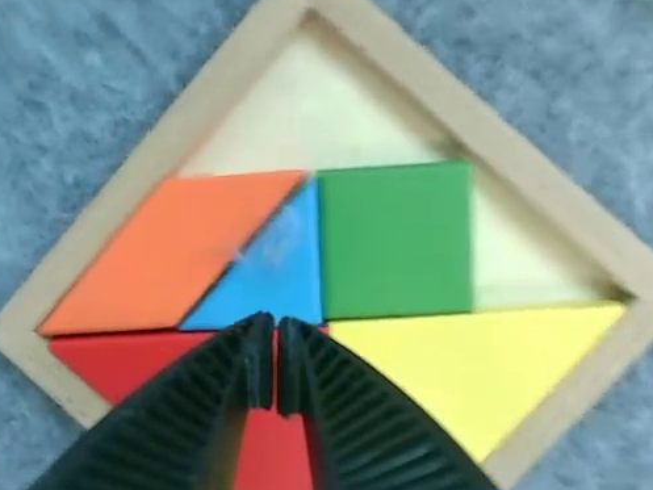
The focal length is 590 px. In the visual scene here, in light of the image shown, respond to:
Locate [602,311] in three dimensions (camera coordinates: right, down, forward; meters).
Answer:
(0.063, 0.015, 0.138)

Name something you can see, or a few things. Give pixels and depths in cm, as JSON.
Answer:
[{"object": "red triangle", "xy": [128, 357], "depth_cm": 14.2}, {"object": "square wooden tray", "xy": [168, 153], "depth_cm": 13.9}, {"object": "light-blue triangle", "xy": [272, 279], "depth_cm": 13.9}]

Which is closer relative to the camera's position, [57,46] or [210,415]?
[210,415]

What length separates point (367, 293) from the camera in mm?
139

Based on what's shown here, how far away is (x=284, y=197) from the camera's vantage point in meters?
0.138

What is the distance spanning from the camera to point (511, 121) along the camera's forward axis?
0.473 feet

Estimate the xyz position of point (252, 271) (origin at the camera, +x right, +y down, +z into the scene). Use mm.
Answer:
(-17, 6, 139)

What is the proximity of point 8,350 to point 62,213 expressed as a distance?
3.6 cm

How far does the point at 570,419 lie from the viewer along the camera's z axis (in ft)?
0.464

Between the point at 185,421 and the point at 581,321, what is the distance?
0.304 ft

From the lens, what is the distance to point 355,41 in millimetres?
134

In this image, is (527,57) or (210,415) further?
(527,57)

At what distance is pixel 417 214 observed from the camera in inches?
5.38

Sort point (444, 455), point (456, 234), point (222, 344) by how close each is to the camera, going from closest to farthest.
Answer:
point (444, 455)
point (222, 344)
point (456, 234)

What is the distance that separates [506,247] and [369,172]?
0.038 m

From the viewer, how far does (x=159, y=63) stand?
0.145 metres

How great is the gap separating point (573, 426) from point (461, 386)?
0.033m

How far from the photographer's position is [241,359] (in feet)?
0.359
